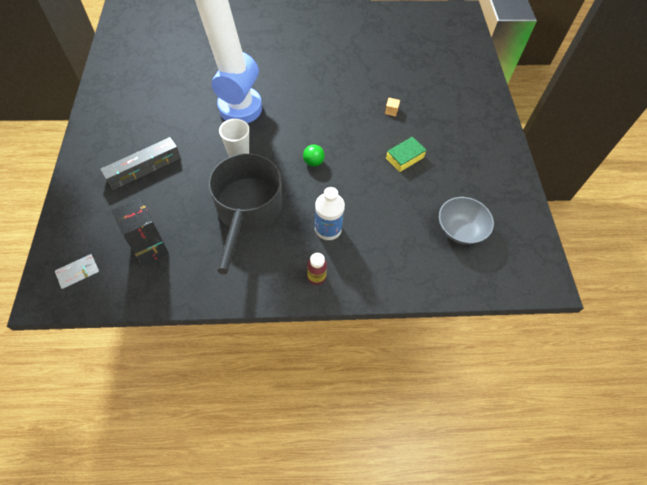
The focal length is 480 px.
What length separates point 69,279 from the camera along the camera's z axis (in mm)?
1092

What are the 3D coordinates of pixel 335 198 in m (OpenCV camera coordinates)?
(0.026, -0.097, 1.052)

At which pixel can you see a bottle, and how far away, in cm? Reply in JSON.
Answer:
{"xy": [329, 214], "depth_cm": 107.4}

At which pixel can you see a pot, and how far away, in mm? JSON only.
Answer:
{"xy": [244, 192], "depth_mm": 1224}

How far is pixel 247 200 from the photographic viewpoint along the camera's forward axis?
1213 mm

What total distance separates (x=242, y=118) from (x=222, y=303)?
21.33 inches

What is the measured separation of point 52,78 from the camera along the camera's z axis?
2319mm

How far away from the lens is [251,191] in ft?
4.027

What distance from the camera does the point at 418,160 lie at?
51.03 inches

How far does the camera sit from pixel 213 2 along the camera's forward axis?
3.501 ft

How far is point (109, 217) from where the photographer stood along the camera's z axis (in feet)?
3.871

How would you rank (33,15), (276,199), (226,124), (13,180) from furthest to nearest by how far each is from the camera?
(13,180)
(33,15)
(226,124)
(276,199)

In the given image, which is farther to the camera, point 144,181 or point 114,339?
point 114,339

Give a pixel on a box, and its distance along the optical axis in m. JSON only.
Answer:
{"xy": [141, 163], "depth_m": 1.210}

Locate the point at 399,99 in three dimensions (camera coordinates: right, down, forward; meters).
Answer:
(0.224, -0.423, 1.416)

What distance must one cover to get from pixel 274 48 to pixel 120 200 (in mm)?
690

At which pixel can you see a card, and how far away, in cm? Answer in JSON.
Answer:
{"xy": [76, 271], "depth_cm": 110.2}

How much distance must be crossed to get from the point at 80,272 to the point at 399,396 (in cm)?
128.4

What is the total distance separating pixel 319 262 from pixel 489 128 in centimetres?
69.6

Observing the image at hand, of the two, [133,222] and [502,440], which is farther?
[502,440]

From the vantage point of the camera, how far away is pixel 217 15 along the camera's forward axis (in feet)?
3.588
